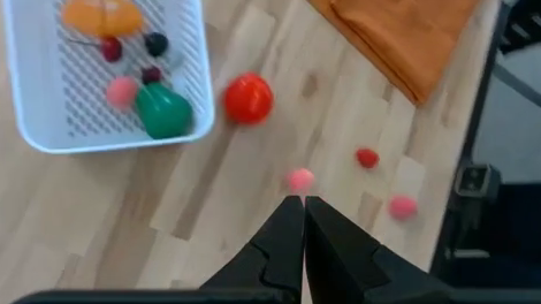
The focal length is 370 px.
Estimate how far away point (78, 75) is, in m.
0.366
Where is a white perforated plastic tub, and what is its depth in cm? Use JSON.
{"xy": [69, 123], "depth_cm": 36.0}
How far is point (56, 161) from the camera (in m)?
0.355
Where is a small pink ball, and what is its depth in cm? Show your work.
Pixel: (123, 89)
Opposite edges: (115, 107), (127, 77)
Apparent span = √((127 − 115)² + (107 − 77)²) = 32 px
Real span ≈ 3.1 cm
Distance = focal length × real span ÷ apparent span = 370 × 3.1 ÷ 32 = 35.8 cm
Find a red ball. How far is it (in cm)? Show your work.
Pixel: (248, 95)
Opposite edges: (230, 118), (265, 83)
Apparent span = √((265 − 230)² + (118 − 83)²) = 49 px
Real span ≈ 5.3 cm
Distance = focal length × real span ÷ apparent span = 370 × 5.3 ÷ 49 = 40.0 cm
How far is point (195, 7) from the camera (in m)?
0.338
